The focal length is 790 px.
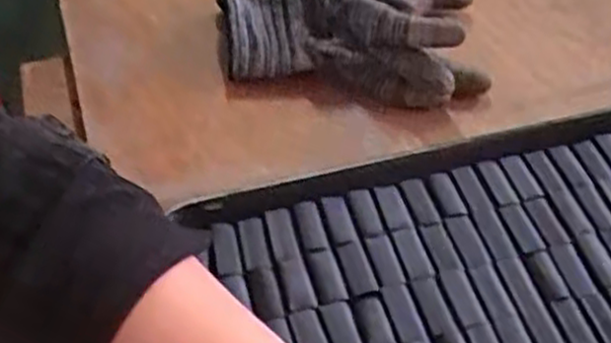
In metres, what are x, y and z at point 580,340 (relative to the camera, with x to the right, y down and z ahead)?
(0.129, 0.080, 0.365)

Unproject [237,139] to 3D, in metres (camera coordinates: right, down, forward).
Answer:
(-0.040, -0.019, 0.471)

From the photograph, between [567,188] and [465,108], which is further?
[465,108]

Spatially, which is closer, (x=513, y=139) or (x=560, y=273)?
(x=560, y=273)

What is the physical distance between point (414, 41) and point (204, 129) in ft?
0.463

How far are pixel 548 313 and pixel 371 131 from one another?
15.9cm

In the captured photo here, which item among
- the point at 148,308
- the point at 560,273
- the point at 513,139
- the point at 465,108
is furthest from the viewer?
the point at 465,108

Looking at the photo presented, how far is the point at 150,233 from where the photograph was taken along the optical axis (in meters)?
0.326

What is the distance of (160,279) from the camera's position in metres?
0.305

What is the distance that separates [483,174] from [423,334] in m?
0.107

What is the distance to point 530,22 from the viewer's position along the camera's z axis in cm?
56.0

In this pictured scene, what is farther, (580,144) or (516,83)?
(516,83)

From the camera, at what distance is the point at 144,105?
49.3 cm

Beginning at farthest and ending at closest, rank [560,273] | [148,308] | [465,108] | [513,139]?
[465,108], [513,139], [560,273], [148,308]

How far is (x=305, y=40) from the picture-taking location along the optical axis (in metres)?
0.507

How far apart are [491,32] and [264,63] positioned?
174 millimetres

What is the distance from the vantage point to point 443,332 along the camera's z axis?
0.366m

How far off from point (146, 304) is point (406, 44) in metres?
0.265

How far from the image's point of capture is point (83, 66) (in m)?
0.514

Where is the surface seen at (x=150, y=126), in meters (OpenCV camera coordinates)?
(-0.094, -0.027, 0.482)

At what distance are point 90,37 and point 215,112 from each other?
0.381 ft

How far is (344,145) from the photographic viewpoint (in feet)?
1.515

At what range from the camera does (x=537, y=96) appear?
20.47 inches
